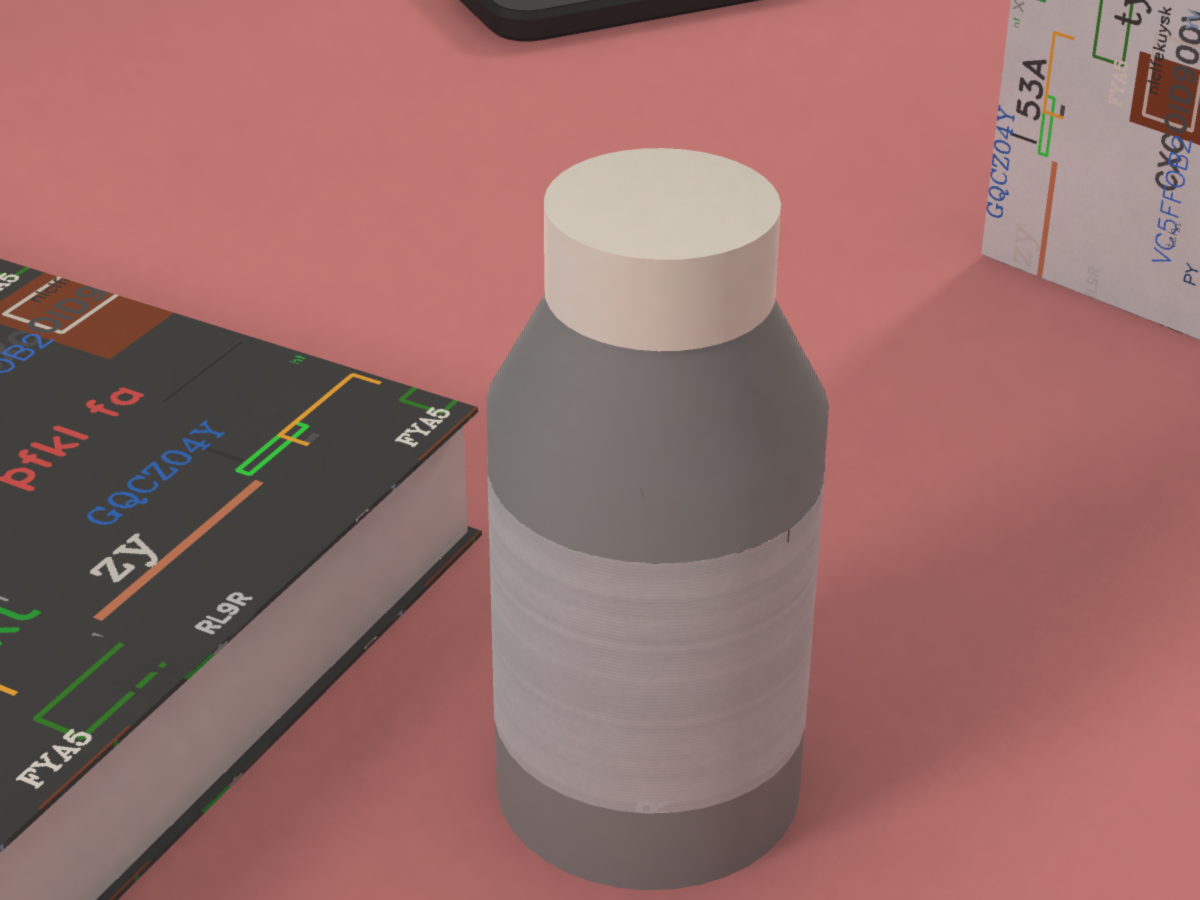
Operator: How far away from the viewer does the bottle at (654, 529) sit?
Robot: The estimated depth of the bottle at (654, 529) from the camera is 283 millimeters.
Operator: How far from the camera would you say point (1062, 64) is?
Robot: Point (1062, 64) has a depth from the camera of 438 millimeters.
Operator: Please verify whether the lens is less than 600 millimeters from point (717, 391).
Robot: Yes.
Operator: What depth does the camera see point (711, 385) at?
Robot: Measured from the camera, point (711, 385) is 280 millimeters away.
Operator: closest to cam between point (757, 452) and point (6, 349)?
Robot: Comparing point (757, 452) with point (6, 349), the nearer to the camera is point (757, 452).
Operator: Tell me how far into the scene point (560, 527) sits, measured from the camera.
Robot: Measured from the camera, point (560, 527) is 288 millimeters away.
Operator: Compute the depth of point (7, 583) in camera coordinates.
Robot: Measured from the camera, point (7, 583) is 333 millimeters away.
